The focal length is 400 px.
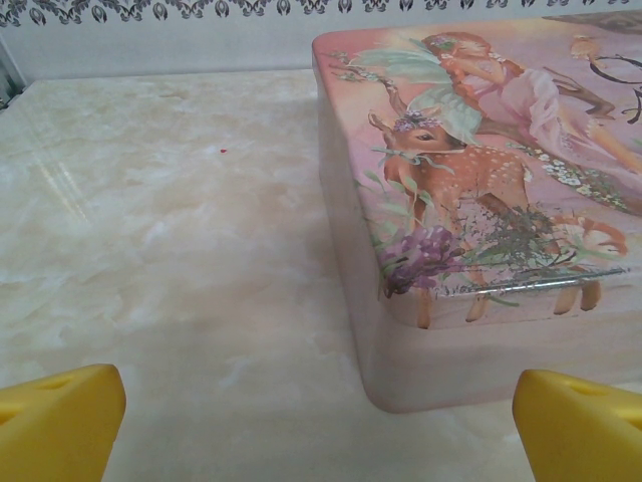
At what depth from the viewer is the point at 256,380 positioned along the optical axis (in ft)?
0.558

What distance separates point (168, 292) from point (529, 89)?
19.3 cm

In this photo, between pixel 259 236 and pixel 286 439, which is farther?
pixel 259 236

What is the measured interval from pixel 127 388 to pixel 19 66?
41.7cm

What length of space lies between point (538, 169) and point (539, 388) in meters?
0.075

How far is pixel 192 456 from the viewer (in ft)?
0.491

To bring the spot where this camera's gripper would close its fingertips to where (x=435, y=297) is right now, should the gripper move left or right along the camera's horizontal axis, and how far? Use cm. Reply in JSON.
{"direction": "right", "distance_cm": 2.9}

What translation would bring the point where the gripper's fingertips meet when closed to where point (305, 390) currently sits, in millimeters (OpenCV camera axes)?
(-5, 27, 73)

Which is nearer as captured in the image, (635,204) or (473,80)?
(635,204)

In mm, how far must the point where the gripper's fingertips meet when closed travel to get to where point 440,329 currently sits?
38

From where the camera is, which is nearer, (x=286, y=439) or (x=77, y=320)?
(x=286, y=439)

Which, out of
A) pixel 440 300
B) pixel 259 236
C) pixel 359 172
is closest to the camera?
pixel 440 300

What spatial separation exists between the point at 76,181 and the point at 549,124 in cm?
28.1

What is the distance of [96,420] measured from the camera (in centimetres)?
8.5

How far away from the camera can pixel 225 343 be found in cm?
18.2

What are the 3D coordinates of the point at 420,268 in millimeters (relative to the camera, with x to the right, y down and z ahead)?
(27, 6, 100)

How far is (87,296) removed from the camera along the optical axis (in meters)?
0.203

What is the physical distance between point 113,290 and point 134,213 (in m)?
0.060

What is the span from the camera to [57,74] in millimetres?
419

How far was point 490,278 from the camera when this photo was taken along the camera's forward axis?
98mm

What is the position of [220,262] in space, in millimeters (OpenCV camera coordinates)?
(-51, 10, 216)

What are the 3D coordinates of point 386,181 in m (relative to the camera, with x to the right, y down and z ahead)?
(0.023, -0.020, 0.125)

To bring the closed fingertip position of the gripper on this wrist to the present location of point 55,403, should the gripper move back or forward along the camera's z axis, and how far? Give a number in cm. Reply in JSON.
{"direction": "back", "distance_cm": 2.1}

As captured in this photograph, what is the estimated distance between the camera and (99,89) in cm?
36.5

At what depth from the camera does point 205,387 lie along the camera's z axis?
0.552ft

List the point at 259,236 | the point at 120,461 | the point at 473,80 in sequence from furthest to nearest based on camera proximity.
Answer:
the point at 259,236 > the point at 473,80 > the point at 120,461

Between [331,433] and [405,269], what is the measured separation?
88 millimetres
